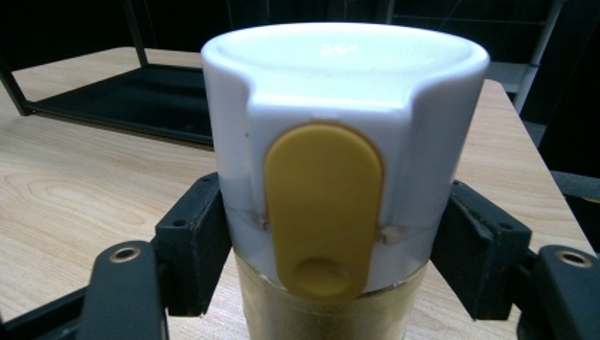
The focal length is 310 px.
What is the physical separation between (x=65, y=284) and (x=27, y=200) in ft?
0.356

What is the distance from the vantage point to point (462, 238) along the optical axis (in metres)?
0.075

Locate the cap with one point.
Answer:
(340, 106)

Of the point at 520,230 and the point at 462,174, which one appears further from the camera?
the point at 462,174

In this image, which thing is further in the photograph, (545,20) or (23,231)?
(545,20)

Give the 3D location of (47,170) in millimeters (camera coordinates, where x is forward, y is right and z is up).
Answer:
(272, -225, -1)

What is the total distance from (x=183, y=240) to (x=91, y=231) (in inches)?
7.32

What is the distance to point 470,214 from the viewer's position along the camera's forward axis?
7.4 centimetres

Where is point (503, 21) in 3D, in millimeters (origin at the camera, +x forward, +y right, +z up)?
(1377, 918, 666)

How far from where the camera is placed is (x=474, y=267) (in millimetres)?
71

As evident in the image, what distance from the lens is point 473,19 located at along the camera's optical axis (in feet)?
4.644

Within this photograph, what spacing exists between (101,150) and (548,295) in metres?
0.347

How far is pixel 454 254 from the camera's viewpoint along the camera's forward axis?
7.8 centimetres

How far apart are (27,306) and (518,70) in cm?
182.4

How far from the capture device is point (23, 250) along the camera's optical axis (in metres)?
0.194

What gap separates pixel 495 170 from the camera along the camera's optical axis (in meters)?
0.281

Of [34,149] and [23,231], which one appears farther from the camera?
[34,149]

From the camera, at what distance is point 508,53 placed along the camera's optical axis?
1430mm
